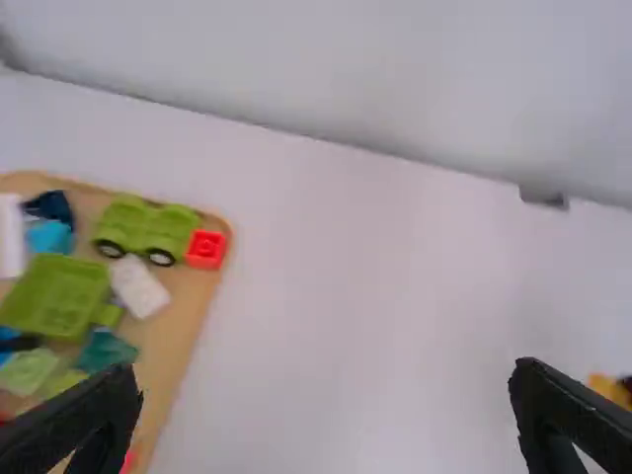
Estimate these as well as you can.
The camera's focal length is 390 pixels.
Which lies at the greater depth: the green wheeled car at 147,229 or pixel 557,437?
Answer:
green wheeled car at 147,229
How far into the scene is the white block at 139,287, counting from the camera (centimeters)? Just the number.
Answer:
35.1
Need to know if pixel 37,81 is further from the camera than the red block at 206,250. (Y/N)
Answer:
Y
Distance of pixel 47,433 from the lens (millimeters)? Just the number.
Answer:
65
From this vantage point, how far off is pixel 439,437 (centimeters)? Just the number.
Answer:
32.5
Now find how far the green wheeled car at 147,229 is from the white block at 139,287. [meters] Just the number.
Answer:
0.059
